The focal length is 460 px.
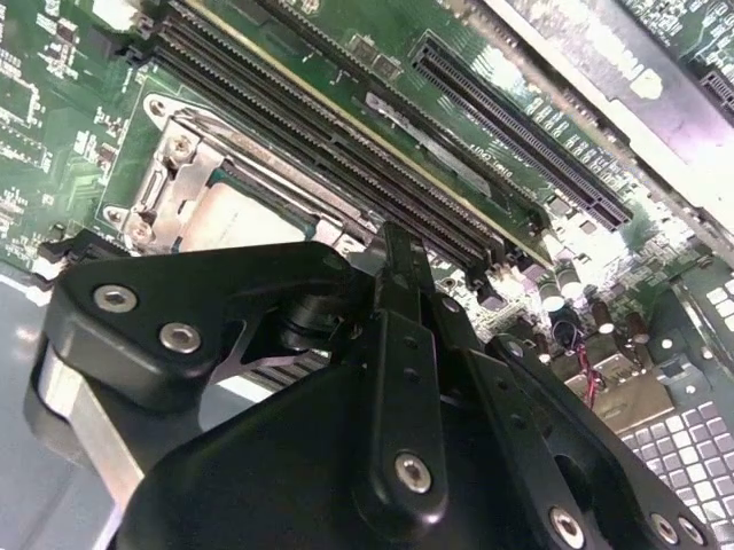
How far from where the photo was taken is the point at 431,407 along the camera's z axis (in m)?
0.077

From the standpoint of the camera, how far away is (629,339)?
187 millimetres

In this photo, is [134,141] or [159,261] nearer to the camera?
[159,261]

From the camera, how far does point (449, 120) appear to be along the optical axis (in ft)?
0.481

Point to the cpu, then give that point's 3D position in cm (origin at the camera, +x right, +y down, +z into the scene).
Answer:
[236, 225], at (-4.9, -1.8, 17.3)

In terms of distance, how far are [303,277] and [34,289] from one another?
0.522 feet

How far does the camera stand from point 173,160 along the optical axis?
0.537 ft

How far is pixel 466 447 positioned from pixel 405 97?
0.107m

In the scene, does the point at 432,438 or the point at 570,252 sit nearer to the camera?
the point at 432,438

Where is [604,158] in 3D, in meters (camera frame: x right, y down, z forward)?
(0.079, -0.038, 0.149)

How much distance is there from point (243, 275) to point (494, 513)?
0.205 feet

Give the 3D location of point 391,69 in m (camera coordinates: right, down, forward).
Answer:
(0.008, -0.062, 0.138)

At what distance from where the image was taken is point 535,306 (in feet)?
0.636

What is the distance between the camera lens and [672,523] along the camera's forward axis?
0.259 feet

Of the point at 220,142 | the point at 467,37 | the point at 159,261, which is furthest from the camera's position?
the point at 220,142

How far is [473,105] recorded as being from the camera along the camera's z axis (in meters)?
0.132

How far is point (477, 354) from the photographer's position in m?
0.100

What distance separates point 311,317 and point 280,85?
80 mm
